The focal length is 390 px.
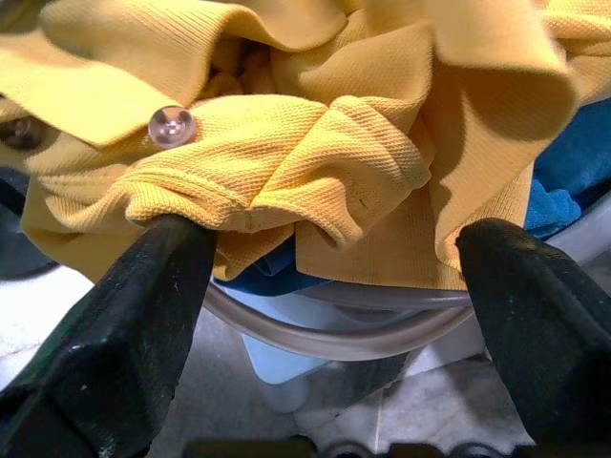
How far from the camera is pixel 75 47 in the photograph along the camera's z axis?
10.9 cm

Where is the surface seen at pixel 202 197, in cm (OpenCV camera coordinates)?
(-2.2, -0.6, 8.3)

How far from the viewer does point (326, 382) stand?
26.97 inches

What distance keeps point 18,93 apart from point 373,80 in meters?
0.094

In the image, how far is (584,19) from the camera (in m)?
0.107

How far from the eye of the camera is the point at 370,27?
105mm

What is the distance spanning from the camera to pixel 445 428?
2.126ft

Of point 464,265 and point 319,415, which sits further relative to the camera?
point 319,415

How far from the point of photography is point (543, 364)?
0.068m

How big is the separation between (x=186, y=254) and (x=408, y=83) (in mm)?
66

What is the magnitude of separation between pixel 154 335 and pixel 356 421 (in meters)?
0.684

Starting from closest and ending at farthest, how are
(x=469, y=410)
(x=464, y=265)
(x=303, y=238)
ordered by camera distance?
(x=464, y=265) → (x=303, y=238) → (x=469, y=410)

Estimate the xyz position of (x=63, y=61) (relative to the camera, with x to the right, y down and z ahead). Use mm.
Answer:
(-69, -46, 109)

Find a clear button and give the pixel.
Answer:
[172,125]

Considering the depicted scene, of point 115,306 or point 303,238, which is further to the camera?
point 303,238

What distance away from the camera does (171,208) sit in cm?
8.3

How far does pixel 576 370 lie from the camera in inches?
2.38
